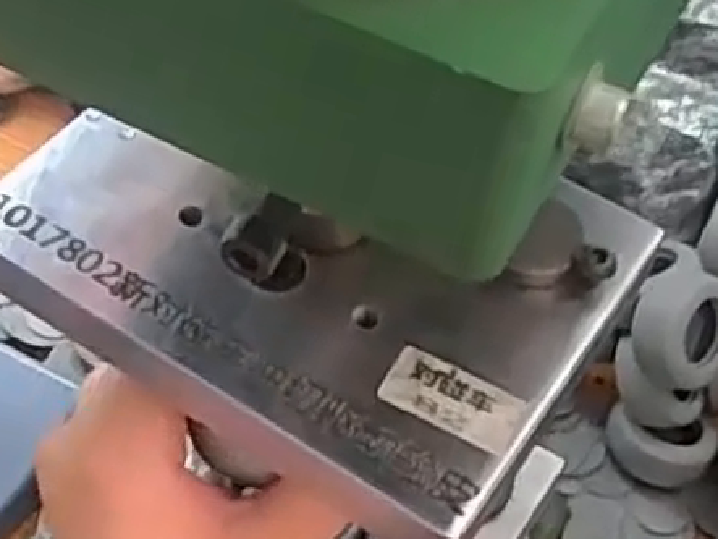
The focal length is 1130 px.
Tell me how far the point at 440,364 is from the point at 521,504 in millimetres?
126

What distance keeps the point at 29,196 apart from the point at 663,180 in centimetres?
37.9

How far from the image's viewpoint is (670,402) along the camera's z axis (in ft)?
1.602

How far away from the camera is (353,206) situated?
0.185 metres

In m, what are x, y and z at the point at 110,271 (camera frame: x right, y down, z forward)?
(-0.054, 0.000, 0.246)

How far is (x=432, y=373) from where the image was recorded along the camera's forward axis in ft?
0.785

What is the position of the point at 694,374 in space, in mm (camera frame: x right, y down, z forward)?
(139, 44, 468)

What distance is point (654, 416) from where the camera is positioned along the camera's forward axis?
49.1 centimetres

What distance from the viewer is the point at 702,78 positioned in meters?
0.567

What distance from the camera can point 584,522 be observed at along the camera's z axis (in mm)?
493

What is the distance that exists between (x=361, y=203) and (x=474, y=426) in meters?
0.069

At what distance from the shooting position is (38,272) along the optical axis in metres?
0.247

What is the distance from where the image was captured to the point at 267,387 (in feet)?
0.761

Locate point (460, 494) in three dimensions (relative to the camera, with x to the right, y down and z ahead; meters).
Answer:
(0.020, 0.045, 0.224)

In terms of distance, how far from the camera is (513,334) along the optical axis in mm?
252
